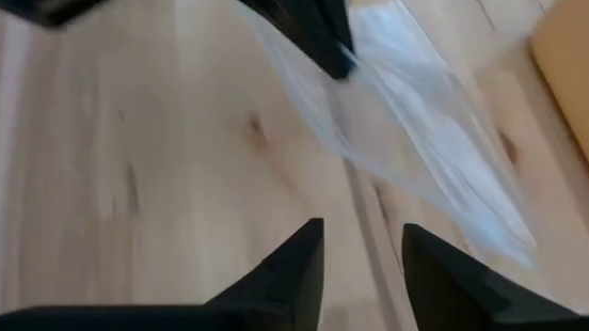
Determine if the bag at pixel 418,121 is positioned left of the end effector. no
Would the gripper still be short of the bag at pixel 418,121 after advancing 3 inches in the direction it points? yes
